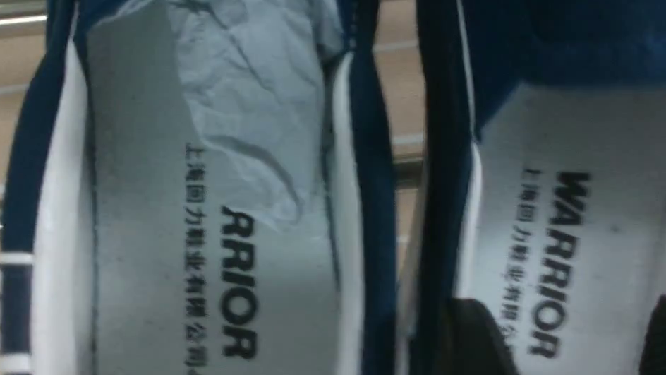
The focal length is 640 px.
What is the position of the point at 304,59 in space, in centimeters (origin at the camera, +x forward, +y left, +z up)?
(13.8, 0.6, 2.8)

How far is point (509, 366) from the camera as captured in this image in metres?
0.094

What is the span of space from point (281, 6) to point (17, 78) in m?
0.160

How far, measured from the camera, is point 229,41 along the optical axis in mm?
137

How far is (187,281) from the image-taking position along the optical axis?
0.461 feet

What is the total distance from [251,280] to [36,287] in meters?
0.047

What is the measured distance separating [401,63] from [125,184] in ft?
0.473

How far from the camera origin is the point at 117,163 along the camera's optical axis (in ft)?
0.462

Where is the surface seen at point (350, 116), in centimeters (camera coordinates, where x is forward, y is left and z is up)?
(13.7, -0.4, 1.5)

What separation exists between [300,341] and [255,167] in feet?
0.131

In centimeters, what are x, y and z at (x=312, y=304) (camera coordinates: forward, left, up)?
(14.1, 0.4, -2.6)

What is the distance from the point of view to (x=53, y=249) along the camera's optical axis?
0.355 feet

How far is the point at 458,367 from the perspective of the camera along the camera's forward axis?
0.094 metres

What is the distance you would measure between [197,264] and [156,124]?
1.29 inches

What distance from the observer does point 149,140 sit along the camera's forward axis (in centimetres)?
14.2

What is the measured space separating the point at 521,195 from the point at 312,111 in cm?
5.5

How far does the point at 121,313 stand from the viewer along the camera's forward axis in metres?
0.139

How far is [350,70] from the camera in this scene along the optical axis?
0.453ft
